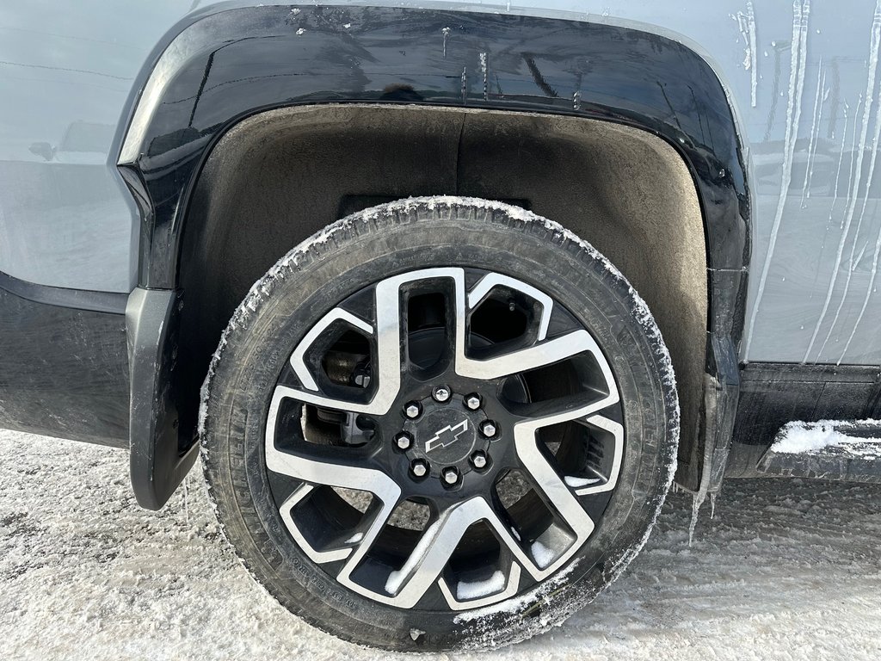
Query: From the mud flap at (155,398), how far is the spot at (390,414)?
Result: Roughly 0.41 metres
Query: How far into the scene is the black tire at (362,268), counting from the camera?
Result: Roughly 1.54 metres
Query: Camera distance of the wheel center cap at (446,435)?
Result: Roughly 1.60 metres
Query: how far is the wheel center cap at (446,435) from the black tire at (362,268) in real life
Result: Roughly 0.34 metres
